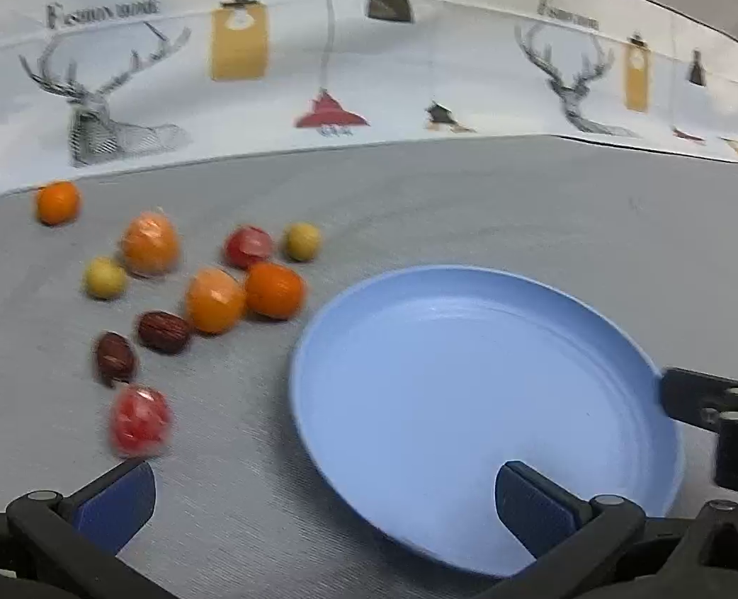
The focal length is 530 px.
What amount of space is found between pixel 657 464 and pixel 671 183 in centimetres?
48.3

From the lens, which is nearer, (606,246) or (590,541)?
(590,541)

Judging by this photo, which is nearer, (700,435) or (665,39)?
(700,435)

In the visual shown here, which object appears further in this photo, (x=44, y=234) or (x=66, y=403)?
(x=44, y=234)

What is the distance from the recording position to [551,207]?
47.9cm

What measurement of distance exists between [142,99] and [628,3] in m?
0.709

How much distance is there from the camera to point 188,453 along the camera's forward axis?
0.793 ft

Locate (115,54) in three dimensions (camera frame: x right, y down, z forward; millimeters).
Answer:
(-270, -275, 488)

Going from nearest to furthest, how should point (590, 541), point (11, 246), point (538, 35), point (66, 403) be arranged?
1. point (590, 541)
2. point (66, 403)
3. point (11, 246)
4. point (538, 35)

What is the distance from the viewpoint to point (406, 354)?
30.9 cm

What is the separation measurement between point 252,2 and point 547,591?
0.603 m

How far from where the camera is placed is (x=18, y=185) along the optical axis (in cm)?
42.4

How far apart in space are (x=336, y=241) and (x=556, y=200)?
236 millimetres

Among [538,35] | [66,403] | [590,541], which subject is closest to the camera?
[590,541]

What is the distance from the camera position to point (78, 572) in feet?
0.204

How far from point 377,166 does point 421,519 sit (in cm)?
35.4

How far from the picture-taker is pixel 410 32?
0.567 meters

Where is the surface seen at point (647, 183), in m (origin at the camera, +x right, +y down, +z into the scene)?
(0.340, -0.146, 0.573)

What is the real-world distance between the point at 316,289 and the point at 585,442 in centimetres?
19.6

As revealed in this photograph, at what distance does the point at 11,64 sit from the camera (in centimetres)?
44.2

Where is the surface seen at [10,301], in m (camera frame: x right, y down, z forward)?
(-0.246, -0.003, 0.305)

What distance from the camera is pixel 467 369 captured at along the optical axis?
306 millimetres

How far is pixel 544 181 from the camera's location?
0.519 m
